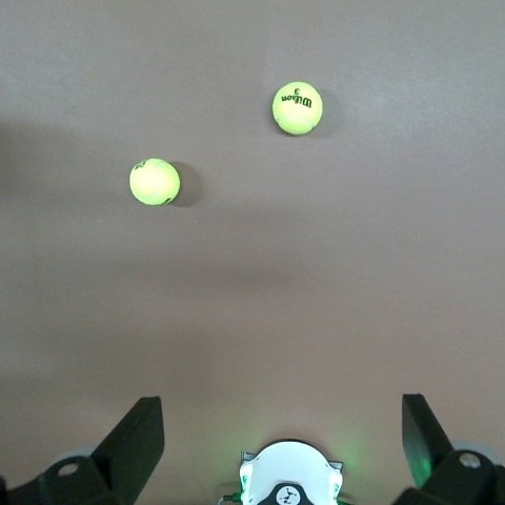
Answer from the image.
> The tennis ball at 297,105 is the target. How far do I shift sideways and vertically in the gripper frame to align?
left: 0.2 cm and up: 21.0 cm
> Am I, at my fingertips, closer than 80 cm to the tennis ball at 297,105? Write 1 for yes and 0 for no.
1
